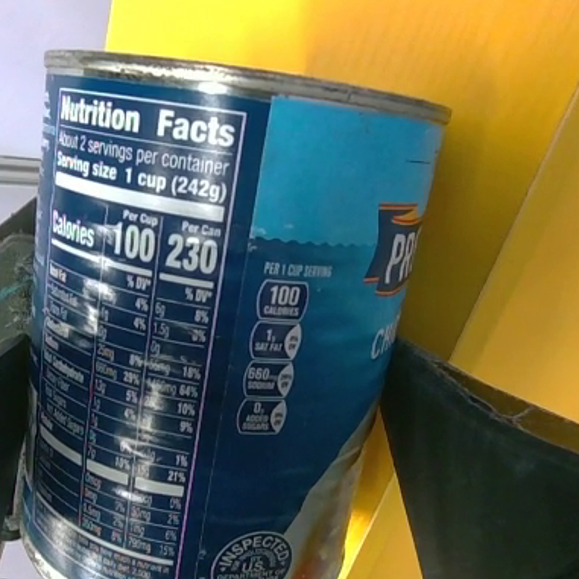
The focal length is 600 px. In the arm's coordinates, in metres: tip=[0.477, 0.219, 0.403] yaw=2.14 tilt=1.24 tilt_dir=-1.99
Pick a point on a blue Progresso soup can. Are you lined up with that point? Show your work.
Blue Progresso soup can: at (230, 215)
Where the gripper would land if lowered vertically: (332, 348)
Gap right in the picture ≈ 0.050 m, after correcting for the viewing angle (in raw pixels, the point is left of the landing spot)
Gap up in the picture ≈ 0.028 m
Picture right, in the arm's axes = (cos(yaw), sin(yaw)) = (cos(2.14), sin(2.14)) = (-0.539, 0.842)
Picture up, in the arm's axes = (-sin(yaw), cos(yaw)) = (-0.842, -0.539)
Move = gap right × picture right + gap up × picture up = 0.050 × (-0.539, 0.842) + 0.028 × (-0.842, -0.539) = (-0.051, 0.027) m
Target = tip + move = (0.477, 0.219) + (-0.051, 0.027) = (0.426, 0.246) m
Distance to move = √((-0.051)² + 0.027²) = 0.058 m
Lined up (within 0.02 m)? 0.058 ≥ 0.02, so no
